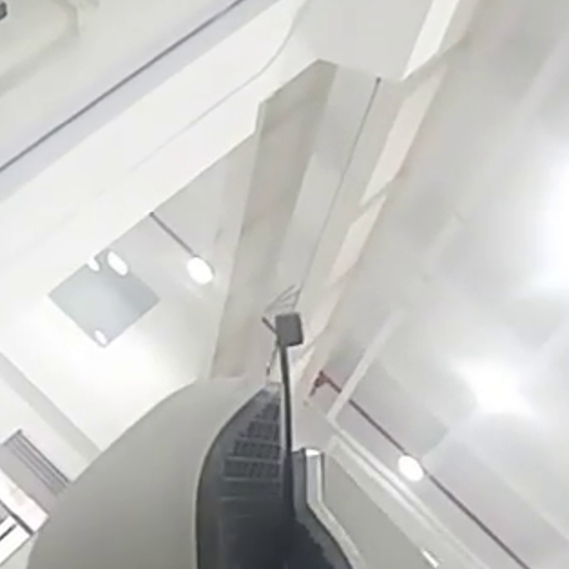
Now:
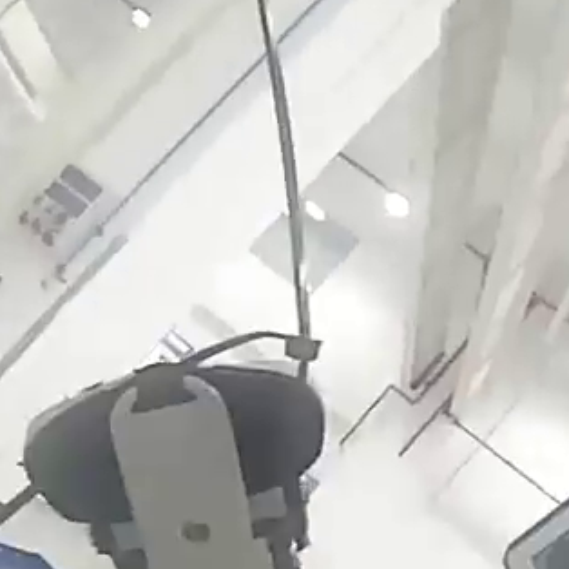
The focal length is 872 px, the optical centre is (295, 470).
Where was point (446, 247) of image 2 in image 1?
[242, 318]
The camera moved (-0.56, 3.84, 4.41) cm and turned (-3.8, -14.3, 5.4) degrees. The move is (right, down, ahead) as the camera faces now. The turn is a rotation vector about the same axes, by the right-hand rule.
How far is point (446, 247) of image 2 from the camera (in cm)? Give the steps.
Match in image 1: (242, 318)
Lens distortion: small
With the camera's turn undone = (242, 318) rotated by (3.8, 14.3, -5.4) degrees = (445, 250)
Shift in y = 250 − 247 = 3 px, too small to triangulate
Estimated depth ≈ 976.7 cm
